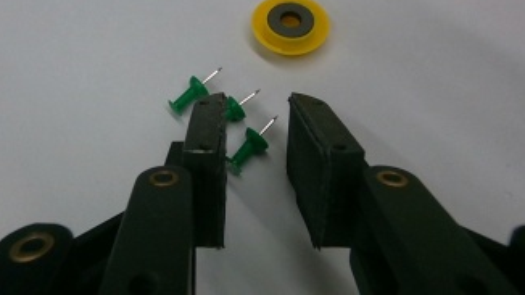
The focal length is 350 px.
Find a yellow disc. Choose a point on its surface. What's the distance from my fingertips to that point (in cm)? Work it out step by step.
Where the fingertips would meet: at (255, 122), depth ≈ 11.2 cm
Yellow disc: at (292, 24), depth ≈ 13.3 cm
Forward = object depth − fingertip depth = 13.3 − 11.2 = 2.1 cm
Right of the fingertips ≈ 1.6 cm
Down from the fingertips ≈ -3.6 cm
Total distance = √(forward² + right² + down²) = √(2.1² + 1.6² + (-3.6)²) = 4.5 cm
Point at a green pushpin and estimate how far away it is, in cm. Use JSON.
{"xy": [198, 87], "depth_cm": 12.1}
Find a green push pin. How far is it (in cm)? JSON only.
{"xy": [234, 115], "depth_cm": 11.9}
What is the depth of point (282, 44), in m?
0.13
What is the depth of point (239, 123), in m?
0.12
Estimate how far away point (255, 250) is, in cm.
10.0
